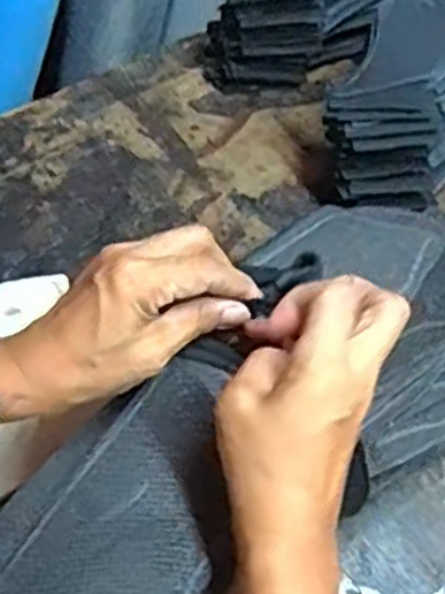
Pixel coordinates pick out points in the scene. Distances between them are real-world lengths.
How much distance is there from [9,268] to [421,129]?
0.318 metres

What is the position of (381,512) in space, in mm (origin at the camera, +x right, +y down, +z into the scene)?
(103, 141, 558)

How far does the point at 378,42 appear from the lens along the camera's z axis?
2.032 ft

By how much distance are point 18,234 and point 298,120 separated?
0.841 ft

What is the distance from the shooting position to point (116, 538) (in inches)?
15.99

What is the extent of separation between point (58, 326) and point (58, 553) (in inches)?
4.22

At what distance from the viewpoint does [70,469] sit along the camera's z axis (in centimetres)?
43.3

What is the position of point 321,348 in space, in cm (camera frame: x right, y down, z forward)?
(4.3, 2.2, 37.4)

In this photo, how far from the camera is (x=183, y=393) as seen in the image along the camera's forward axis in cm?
44.0

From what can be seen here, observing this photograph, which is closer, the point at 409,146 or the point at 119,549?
the point at 119,549

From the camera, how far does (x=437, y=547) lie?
548 millimetres

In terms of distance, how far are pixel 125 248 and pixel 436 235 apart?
0.744ft

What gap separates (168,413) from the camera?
1.431ft

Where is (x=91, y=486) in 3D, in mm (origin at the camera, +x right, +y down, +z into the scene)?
(-65, 93, 421)

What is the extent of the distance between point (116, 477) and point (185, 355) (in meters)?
0.072

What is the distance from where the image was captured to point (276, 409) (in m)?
0.372

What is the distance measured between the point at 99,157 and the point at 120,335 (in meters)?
0.331

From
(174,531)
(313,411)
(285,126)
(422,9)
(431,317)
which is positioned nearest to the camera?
(313,411)

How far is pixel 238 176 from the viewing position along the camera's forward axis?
0.703 metres

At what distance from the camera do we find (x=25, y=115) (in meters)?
0.719

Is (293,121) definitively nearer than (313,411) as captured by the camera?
No

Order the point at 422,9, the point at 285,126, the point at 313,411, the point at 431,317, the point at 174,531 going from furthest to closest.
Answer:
the point at 285,126
the point at 422,9
the point at 431,317
the point at 174,531
the point at 313,411

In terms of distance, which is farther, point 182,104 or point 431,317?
point 182,104
